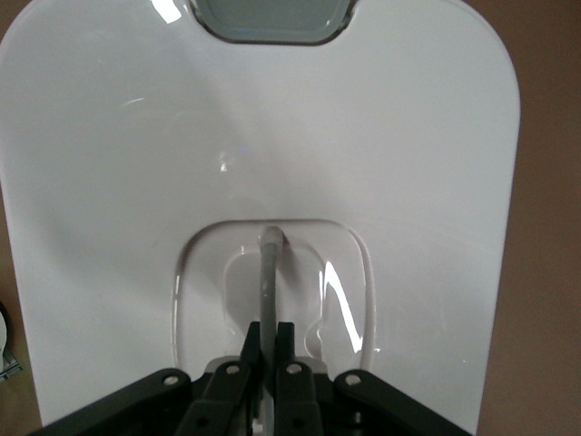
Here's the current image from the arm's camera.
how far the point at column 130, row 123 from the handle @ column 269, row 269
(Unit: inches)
3.3
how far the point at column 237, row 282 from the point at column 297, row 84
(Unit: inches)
3.6
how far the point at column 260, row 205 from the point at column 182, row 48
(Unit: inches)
2.7
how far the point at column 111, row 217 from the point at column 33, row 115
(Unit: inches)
1.9
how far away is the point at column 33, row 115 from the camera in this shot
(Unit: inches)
5.4
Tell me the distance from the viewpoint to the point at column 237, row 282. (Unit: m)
0.164
